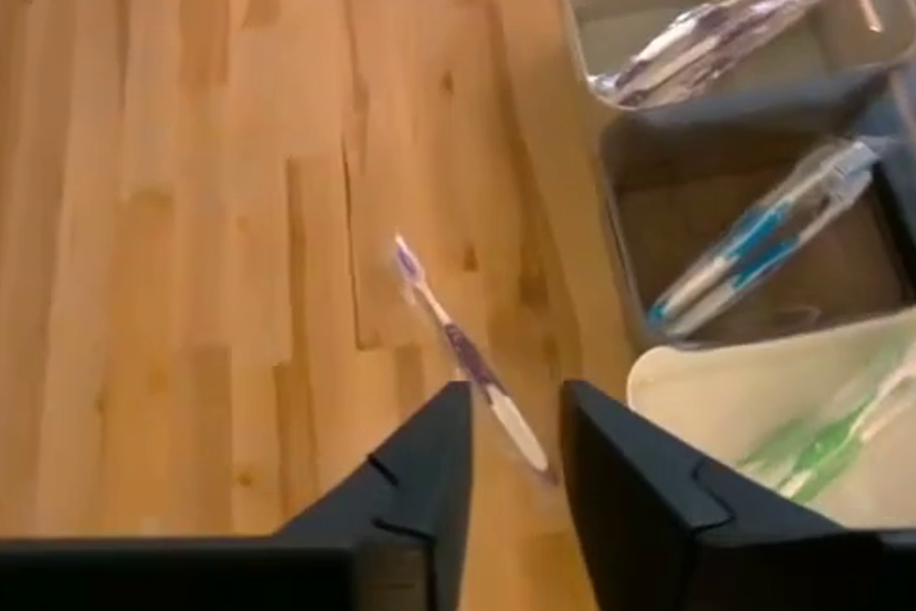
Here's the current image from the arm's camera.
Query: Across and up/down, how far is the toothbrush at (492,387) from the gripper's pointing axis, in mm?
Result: 4 mm to the right, then 130 mm down.
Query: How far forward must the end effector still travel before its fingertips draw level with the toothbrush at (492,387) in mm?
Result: Roughly 253 mm.
